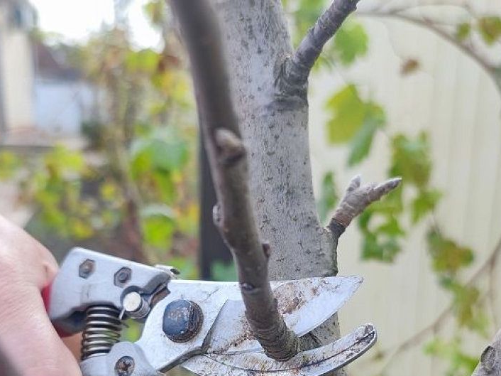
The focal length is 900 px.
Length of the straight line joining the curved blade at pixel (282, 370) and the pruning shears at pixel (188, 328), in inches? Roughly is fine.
2 inches
